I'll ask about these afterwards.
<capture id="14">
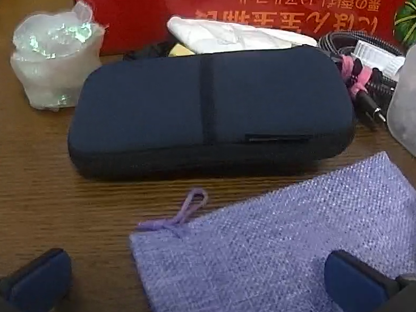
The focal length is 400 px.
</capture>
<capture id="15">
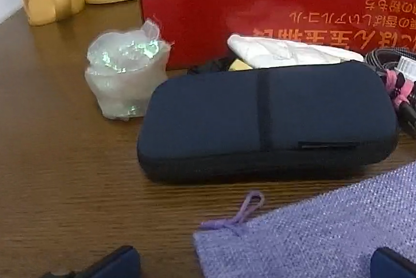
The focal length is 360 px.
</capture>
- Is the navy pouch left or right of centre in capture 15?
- right
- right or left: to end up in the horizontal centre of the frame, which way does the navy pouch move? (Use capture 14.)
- left
